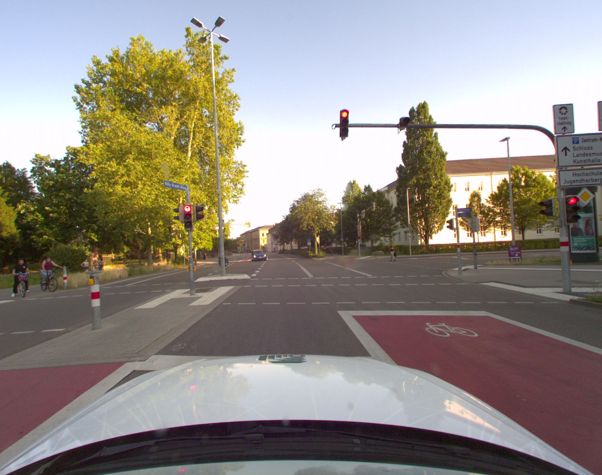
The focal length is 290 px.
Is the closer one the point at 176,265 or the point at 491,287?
the point at 491,287

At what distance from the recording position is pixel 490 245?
38.6 m

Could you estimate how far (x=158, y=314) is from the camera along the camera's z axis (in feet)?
22.6

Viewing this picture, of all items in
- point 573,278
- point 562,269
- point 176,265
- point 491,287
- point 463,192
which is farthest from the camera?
point 463,192

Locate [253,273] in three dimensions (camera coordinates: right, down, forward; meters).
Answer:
(-3.16, 2.34, 18.32)

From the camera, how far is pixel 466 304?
7882 mm

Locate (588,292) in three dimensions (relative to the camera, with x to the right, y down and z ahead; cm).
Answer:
(708, 138, 769)

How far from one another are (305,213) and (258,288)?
3323 centimetres

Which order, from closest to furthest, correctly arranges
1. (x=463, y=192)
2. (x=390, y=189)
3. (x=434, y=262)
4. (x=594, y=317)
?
1. (x=594, y=317)
2. (x=434, y=262)
3. (x=463, y=192)
4. (x=390, y=189)

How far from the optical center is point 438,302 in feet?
26.8

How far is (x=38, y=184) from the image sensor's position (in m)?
36.5

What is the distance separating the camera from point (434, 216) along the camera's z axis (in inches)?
1550

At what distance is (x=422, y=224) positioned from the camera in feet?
142

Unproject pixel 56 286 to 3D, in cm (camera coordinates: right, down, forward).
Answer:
(-1269, 251, 1368)

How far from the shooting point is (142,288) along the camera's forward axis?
13.0 m

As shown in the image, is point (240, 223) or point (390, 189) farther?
point (390, 189)

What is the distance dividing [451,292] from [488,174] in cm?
5460

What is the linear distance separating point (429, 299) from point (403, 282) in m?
4.45

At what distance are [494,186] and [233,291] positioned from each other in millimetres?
58748

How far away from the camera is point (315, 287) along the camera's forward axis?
11.3 metres

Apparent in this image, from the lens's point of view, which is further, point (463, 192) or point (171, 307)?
point (463, 192)

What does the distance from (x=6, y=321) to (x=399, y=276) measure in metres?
15.3

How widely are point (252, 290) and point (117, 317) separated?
15.3ft
